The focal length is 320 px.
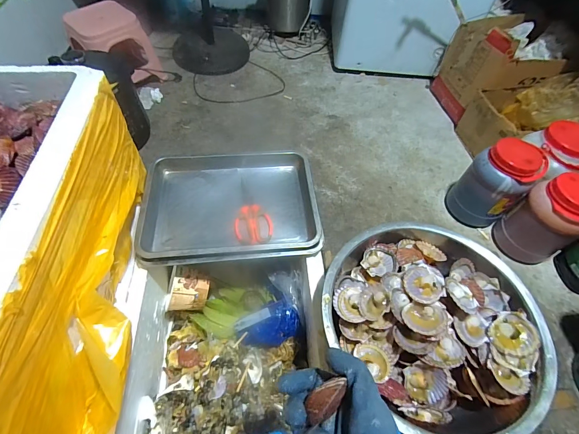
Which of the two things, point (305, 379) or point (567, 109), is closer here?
point (305, 379)

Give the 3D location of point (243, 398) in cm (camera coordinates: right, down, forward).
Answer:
(-8.6, 33.8, 59.3)

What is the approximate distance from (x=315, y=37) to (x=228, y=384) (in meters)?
1.814

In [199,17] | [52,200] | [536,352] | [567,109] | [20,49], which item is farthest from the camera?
[199,17]

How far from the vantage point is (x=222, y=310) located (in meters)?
0.739

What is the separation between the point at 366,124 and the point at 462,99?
414mm

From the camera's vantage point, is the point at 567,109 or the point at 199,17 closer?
the point at 567,109

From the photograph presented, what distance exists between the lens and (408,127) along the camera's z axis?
1412 millimetres

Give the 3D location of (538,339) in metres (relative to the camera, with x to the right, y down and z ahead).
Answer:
(0.416, 0.204, 0.531)

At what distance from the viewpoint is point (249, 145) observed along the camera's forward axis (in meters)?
1.283

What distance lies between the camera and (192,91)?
4.768ft

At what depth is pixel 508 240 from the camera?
1010 mm

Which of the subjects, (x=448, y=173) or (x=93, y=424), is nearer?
(x=93, y=424)

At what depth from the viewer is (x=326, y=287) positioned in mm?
565

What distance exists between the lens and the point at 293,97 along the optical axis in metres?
1.493

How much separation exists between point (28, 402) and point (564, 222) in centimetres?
118.7

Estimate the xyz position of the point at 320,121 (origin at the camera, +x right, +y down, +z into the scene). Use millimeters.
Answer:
(138, -421, 1398)

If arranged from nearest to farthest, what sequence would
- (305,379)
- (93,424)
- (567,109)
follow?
(305,379), (93,424), (567,109)

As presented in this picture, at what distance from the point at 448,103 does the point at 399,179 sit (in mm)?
558

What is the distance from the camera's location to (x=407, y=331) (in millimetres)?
523

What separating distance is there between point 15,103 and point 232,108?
0.932 m

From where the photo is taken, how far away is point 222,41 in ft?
5.302

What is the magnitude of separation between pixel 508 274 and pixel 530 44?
1293mm
